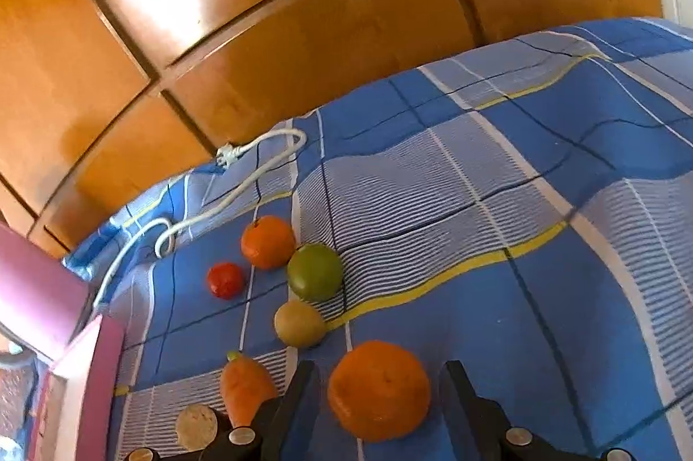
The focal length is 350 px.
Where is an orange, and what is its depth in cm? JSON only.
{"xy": [378, 390], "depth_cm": 12.6}
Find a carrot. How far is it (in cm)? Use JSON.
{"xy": [245, 382], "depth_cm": 15.7}
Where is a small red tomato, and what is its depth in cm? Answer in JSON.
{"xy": [227, 280], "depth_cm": 23.7}
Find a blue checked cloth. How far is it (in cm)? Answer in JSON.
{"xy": [602, 216], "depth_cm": 14.0}
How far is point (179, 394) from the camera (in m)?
0.21
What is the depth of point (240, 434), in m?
0.08
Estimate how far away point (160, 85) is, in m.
0.34
